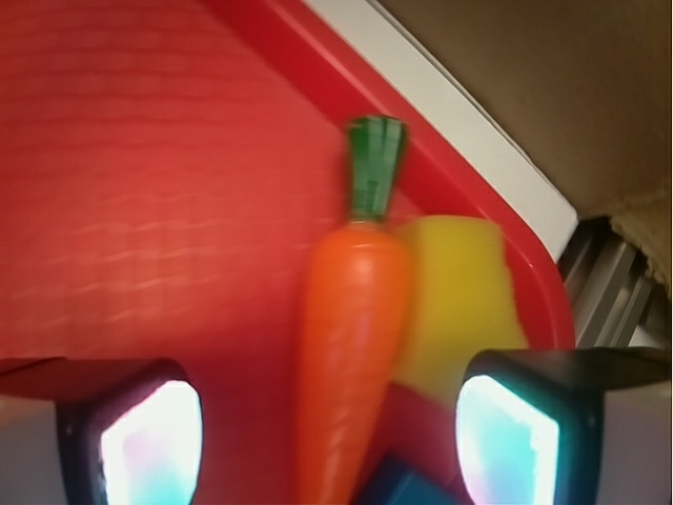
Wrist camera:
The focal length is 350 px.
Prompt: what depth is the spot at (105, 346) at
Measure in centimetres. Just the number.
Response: 9.7

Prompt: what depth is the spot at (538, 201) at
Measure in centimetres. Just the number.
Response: 15.7

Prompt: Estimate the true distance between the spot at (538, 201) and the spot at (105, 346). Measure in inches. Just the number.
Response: 7.2

